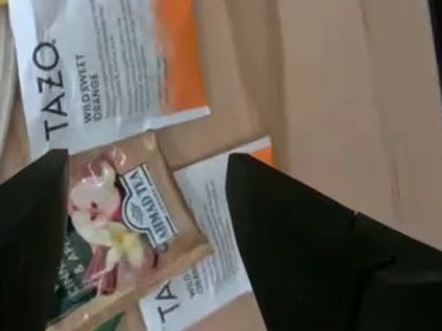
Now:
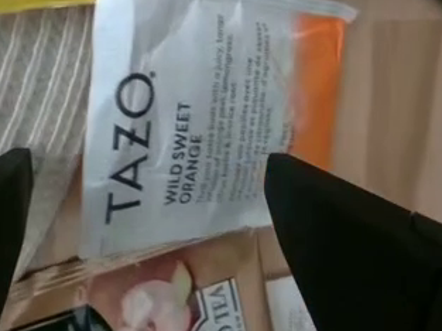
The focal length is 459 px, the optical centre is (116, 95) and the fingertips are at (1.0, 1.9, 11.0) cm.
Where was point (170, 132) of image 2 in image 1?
[75, 75]
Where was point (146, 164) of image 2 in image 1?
[65, 98]
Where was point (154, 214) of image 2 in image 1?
[79, 130]
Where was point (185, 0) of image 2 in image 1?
out of view
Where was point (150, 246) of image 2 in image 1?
[82, 152]
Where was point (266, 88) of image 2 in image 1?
[136, 34]
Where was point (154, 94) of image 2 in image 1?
[58, 53]
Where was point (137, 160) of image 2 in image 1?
[58, 96]
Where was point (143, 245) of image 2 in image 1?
[77, 151]
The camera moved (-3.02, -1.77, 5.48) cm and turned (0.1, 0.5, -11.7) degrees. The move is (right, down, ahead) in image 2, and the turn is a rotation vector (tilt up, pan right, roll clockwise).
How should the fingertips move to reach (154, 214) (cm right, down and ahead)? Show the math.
Same point in image 1: (79, 130)
Lens distortion: small
With the camera's turn undone = (79, 130) rotated by (-0.1, -0.5, 11.7) degrees = (69, 122)
Disparity in y = 122 - 214 = -92 px
Pixels from centre = 122 - 95 = 27 px
Depth = (focal length * move down - pixels from centre * move ahead) / disparity = (459 * (-1.77) - 27 * 5.48) / (-92) = (-812.43 - 147.96) / (-92) = -960.39 / (-92) = 10.4 cm
Right of the camera = (x - centre x) * depth / focal length = (154 - 116) * 10.4 / 459 = 0.9 cm
Down from the camera = (y - centre y) * depth / focal length = (214 - 95) * 10.4 / 459 = 2.7 cm
Offset = (right, down, depth) - fingertips = (0.9, 2.7, 10.4) - (1.0, 1.9, 11.0) = (-0.1, 0.8, -0.6) cm
Between the fingers? yes
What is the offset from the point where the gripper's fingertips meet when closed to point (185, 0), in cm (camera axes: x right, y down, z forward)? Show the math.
Same point in image 1: out of view, so can't triangulate
Depth by eye: about 10.4 cm
Right of the camera = (x - centre x) * depth / focal length = (185 - 116) * 10.4 / 459 = 1.6 cm
Down from the camera = (y - centre y) * depth / focal length = (0 - 95) * 10.4 / 459 = -2.2 cm
Offset = (right, down, depth) - fingertips = (1.6, -2.2, 10.4) - (1.0, 1.9, 11.0) = (0.6, -4.1, -0.6) cm
Between the fingers? no
